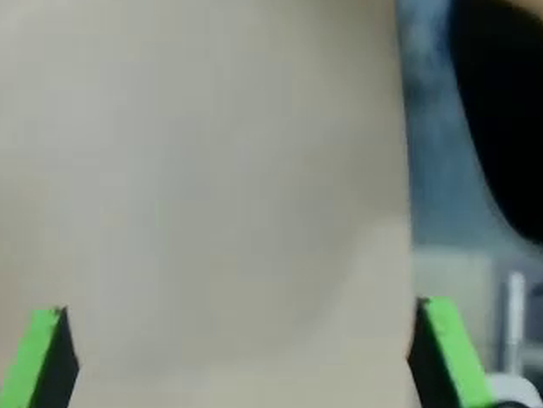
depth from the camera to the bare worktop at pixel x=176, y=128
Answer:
41.2 cm.
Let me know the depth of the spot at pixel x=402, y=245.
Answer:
51.5 cm.
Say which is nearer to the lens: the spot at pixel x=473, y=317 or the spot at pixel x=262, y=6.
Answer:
The spot at pixel x=262, y=6.
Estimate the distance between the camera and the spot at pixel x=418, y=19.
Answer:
52.3 cm.
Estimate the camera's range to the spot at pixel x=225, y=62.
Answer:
42.7 cm.
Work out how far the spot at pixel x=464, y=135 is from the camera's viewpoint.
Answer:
53.7 cm.
